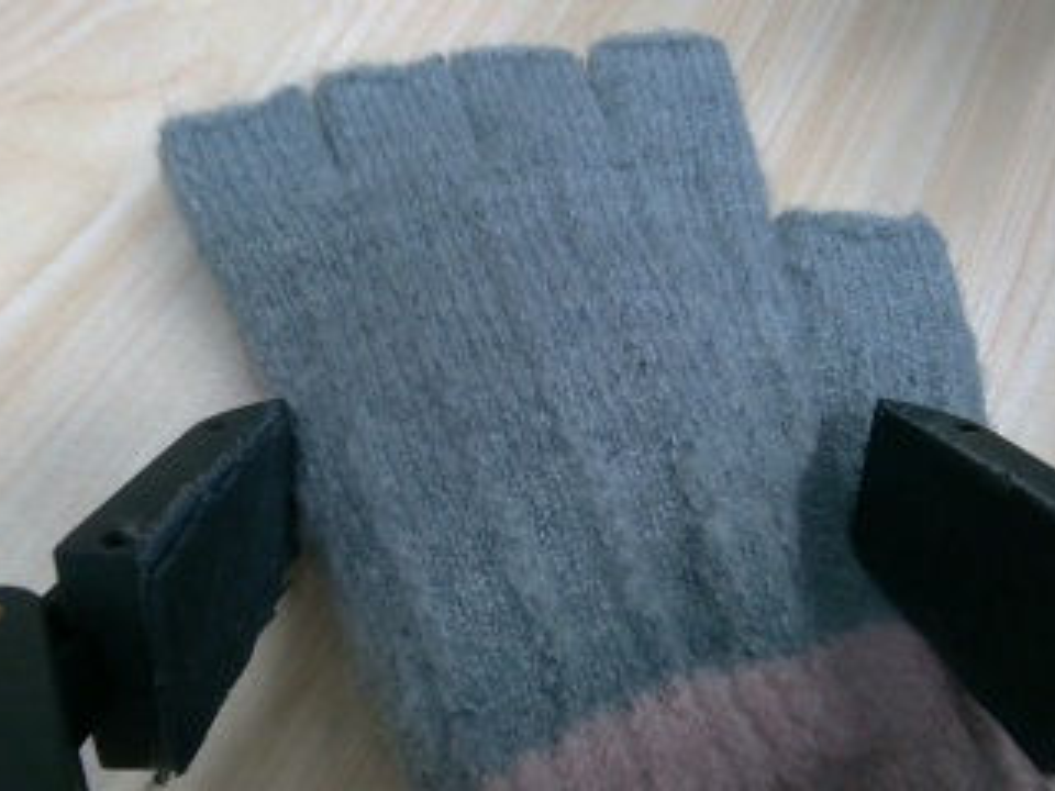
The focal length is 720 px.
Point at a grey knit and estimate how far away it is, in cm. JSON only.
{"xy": [578, 364], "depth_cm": 8.8}
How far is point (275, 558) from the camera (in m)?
0.082
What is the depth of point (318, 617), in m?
0.101
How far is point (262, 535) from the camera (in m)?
0.078
